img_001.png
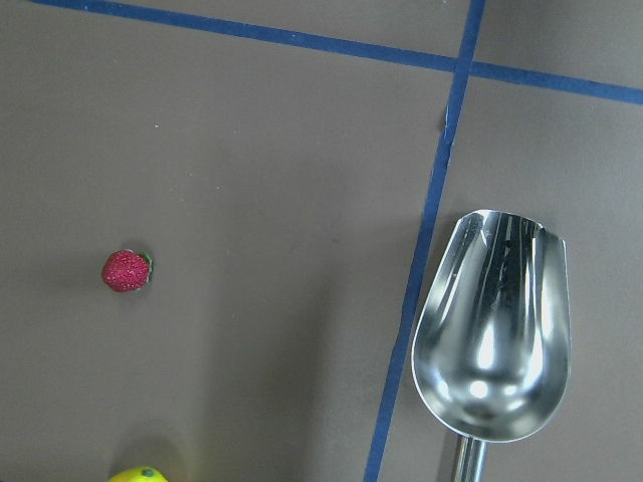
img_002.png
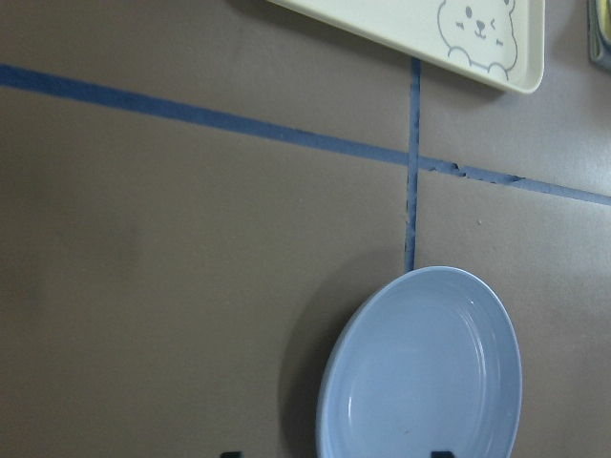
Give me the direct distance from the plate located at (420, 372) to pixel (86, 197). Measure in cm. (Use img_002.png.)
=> 25.8
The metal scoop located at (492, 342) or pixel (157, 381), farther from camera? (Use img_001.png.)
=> pixel (157, 381)
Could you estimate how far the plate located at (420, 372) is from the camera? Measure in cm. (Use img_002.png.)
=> 33.6
